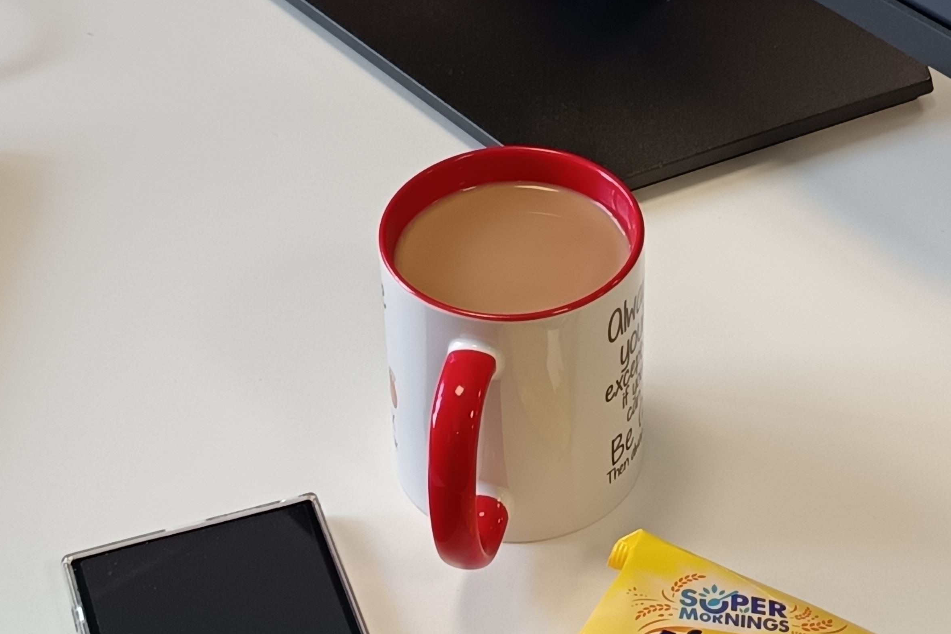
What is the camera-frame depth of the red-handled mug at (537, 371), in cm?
70.4
